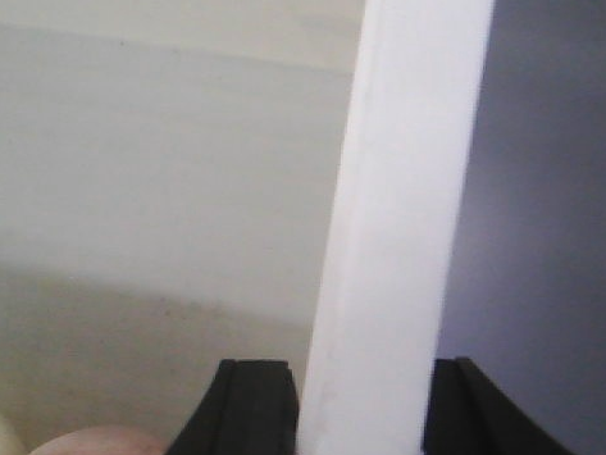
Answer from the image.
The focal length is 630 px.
point (408,321) distance from lens: 3.1 inches
depth reading for point (326,422): 3.0 inches
distance camera to point (299,381): 11.7 inches
